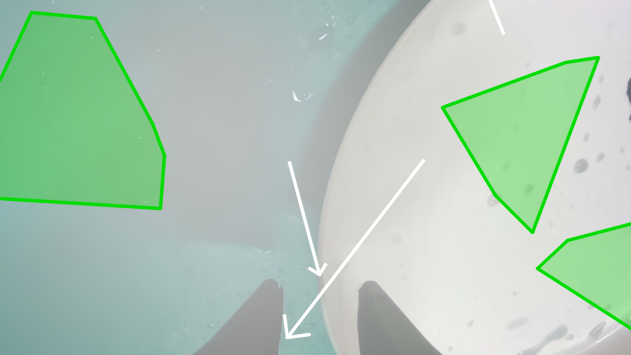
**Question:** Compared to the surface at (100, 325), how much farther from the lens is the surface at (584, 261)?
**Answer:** 26 mm

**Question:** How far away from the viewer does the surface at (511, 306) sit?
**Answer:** 135 mm

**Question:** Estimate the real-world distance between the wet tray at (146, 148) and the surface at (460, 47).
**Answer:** 95 mm

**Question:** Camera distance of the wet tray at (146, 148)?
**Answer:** 94 mm

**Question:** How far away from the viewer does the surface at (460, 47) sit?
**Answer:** 96 mm

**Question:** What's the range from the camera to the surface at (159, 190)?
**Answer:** 98 mm

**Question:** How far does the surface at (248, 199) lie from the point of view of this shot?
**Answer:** 104 mm

